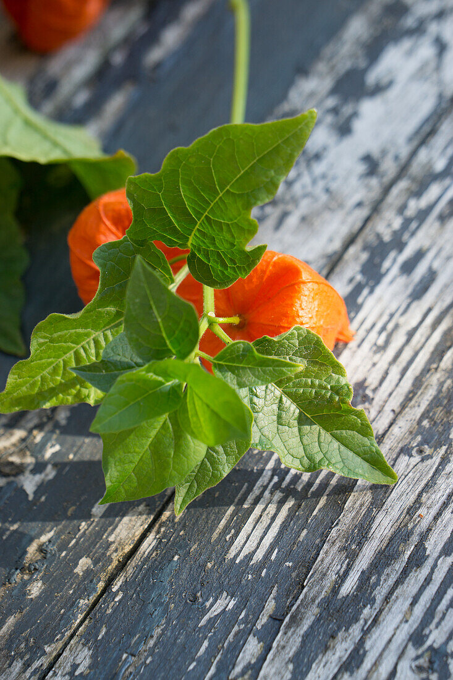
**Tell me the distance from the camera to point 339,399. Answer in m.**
About 0.217 m

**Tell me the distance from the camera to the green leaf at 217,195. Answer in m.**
About 0.205 m

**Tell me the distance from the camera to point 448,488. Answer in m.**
About 0.240 m

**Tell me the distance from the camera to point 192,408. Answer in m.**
About 0.194 m

